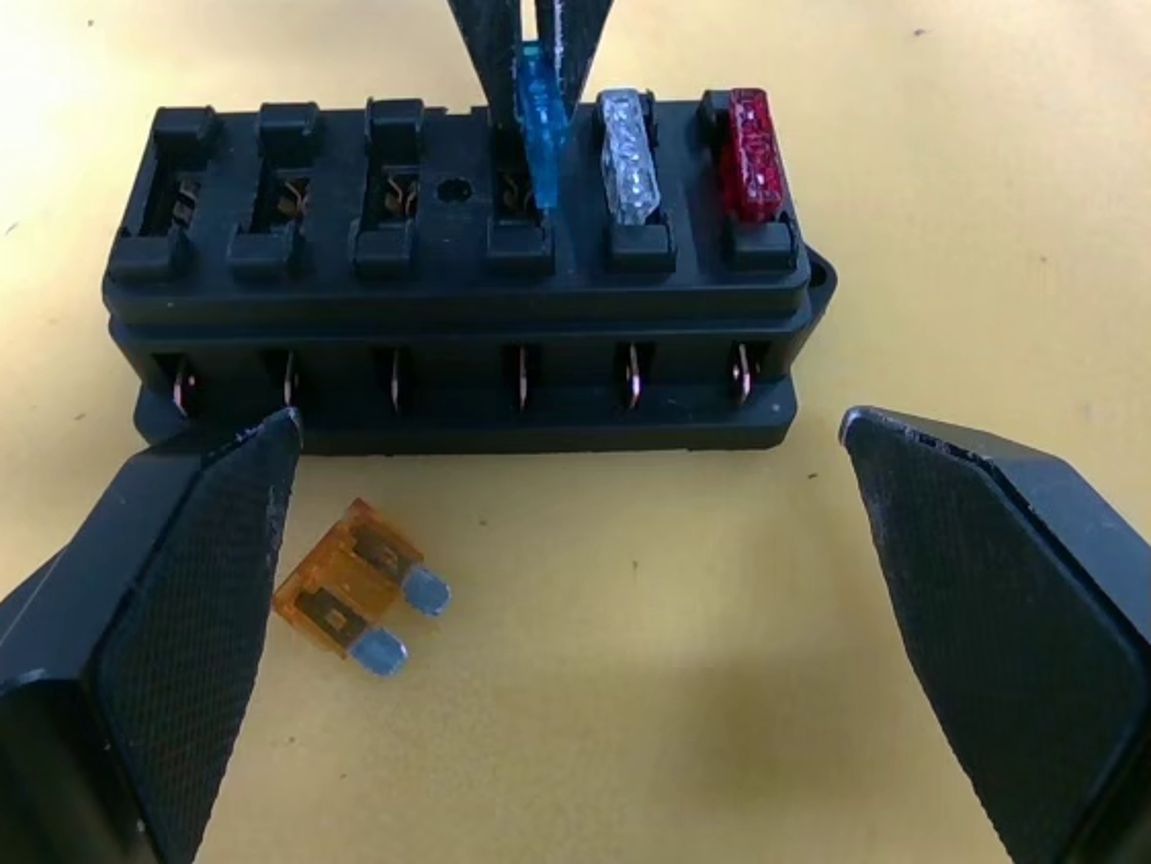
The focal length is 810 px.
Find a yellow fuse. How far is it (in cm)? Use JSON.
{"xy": [355, 598], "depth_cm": 10.5}
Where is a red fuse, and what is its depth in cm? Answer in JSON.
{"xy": [752, 158], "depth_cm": 10.2}
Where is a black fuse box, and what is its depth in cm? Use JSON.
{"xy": [457, 291], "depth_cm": 10.0}
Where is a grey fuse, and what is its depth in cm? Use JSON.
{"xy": [629, 154], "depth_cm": 10.2}
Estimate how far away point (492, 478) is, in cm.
11.6
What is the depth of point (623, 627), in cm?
10.4
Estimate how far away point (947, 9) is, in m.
0.166
